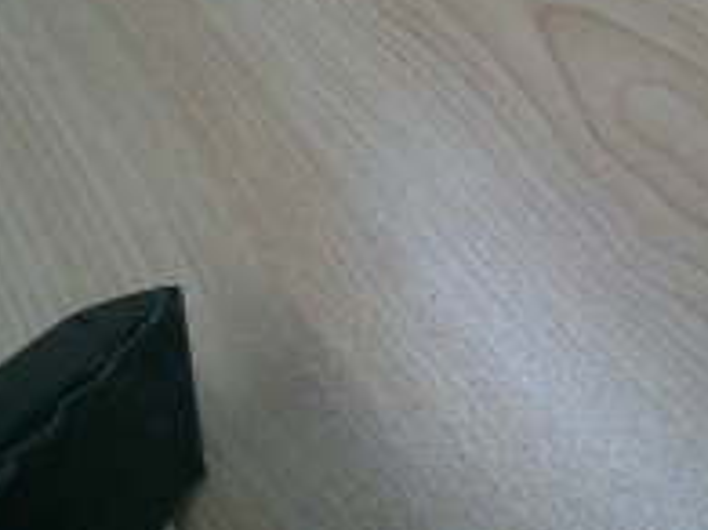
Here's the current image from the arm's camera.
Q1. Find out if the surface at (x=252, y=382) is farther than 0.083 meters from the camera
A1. yes

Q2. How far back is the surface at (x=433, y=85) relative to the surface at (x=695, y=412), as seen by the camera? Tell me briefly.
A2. 0.03 meters behind.

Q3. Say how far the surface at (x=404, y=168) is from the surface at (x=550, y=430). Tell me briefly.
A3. Best guess: 0.04 meters.

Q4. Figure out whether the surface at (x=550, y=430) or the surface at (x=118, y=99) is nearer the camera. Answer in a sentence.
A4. The surface at (x=550, y=430) is closer to the camera.

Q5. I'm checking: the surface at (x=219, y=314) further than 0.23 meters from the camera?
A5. no

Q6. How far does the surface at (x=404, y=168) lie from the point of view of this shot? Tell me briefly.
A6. Approximately 0.12 meters.

